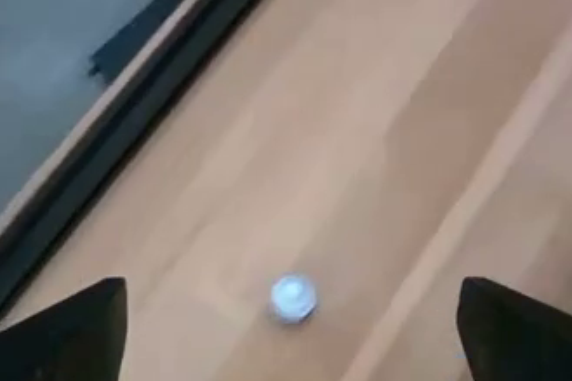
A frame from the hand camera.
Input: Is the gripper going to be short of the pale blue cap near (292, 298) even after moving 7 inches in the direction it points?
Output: No.
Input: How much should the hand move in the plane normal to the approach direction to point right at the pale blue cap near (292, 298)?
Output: 0.3 inches right and 2.4 inches down.
